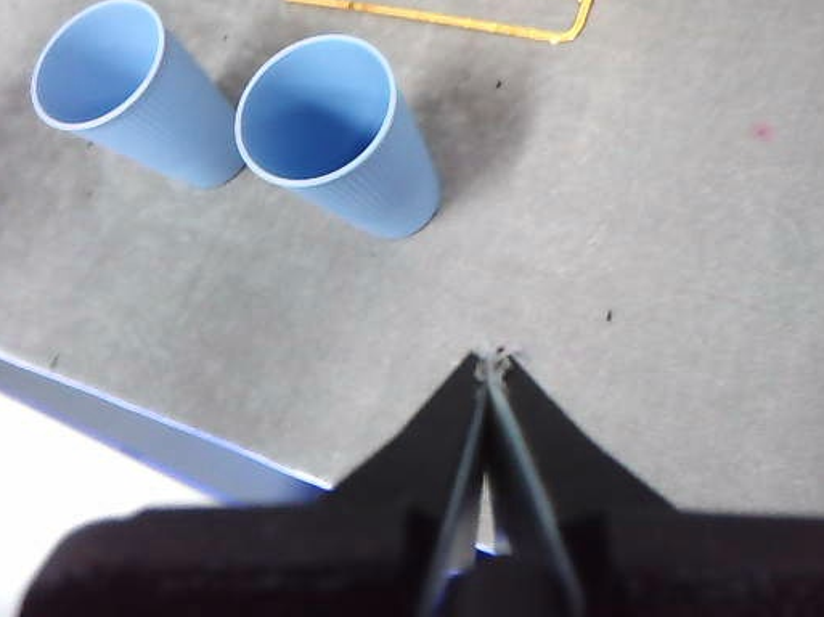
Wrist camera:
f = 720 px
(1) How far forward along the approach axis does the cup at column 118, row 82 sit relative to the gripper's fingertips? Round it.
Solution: 35 cm
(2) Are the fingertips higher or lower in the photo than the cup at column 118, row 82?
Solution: lower
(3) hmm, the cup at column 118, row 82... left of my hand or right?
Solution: left
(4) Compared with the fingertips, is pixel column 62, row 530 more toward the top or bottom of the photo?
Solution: bottom
